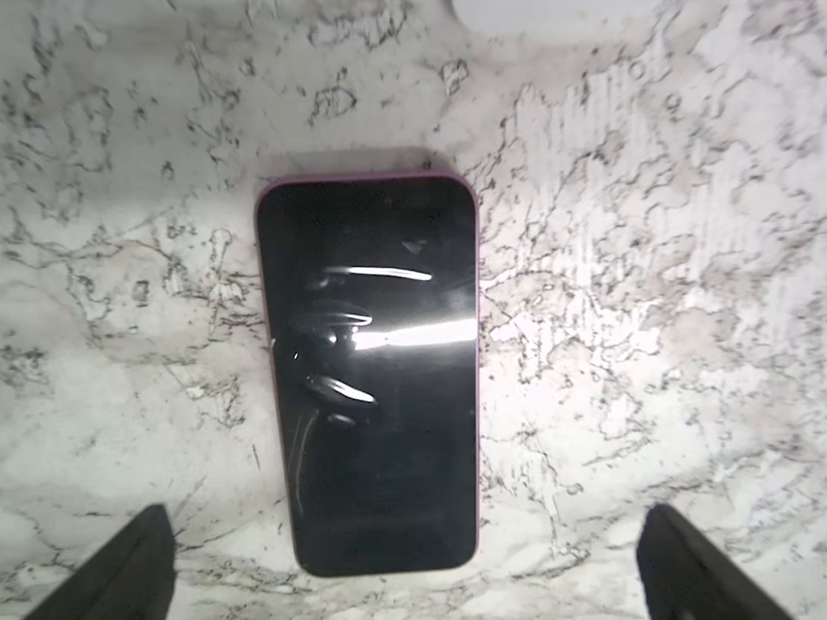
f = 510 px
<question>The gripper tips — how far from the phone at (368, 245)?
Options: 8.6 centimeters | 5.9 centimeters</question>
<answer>8.6 centimeters</answer>
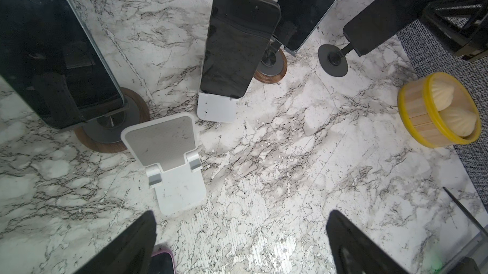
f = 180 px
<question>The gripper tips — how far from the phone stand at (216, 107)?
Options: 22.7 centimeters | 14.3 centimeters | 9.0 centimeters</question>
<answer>22.7 centimeters</answer>
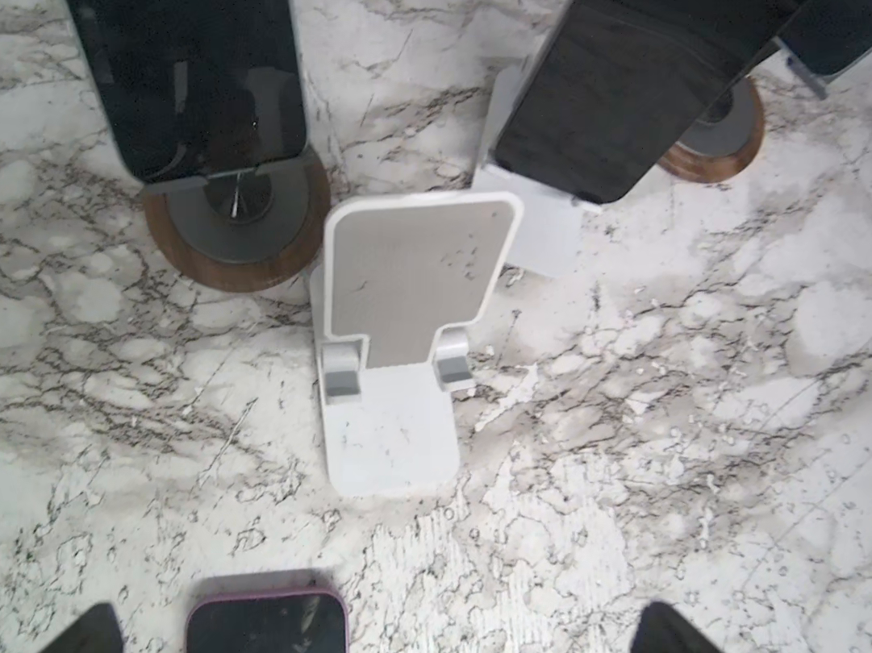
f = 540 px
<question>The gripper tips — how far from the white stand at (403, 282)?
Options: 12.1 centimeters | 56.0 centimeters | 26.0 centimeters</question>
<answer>12.1 centimeters</answer>
